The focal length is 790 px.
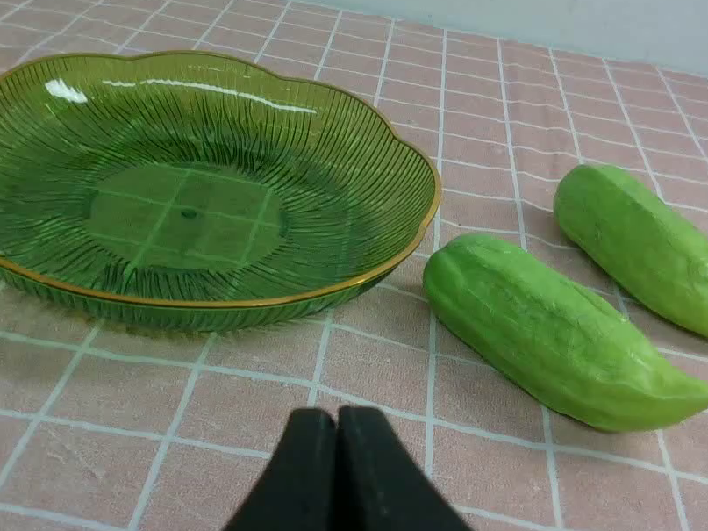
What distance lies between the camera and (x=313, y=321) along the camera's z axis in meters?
0.361

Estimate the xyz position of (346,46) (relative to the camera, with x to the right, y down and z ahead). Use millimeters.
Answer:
(-6, -181, 657)

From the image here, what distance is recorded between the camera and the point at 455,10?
2.388 feet

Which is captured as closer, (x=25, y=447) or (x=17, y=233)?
(x=25, y=447)

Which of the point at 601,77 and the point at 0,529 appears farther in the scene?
the point at 601,77

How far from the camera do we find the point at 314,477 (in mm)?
93

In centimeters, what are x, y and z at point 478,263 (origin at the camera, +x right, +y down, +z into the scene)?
(5.4, -0.1, 35.0)

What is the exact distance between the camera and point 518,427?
33.2 centimetres

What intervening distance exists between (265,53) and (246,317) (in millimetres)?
356

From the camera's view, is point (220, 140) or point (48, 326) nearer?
point (48, 326)

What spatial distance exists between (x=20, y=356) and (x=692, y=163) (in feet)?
1.527

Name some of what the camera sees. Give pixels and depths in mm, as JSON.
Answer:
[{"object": "green plate", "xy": [153, 309], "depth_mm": 305}]

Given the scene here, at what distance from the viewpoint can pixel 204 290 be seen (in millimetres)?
363

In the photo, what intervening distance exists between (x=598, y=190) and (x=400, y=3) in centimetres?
36.6

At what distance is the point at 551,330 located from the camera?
12.65 inches

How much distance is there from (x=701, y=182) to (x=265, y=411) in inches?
14.82

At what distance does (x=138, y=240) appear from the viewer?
386 millimetres

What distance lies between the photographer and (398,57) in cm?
65.2
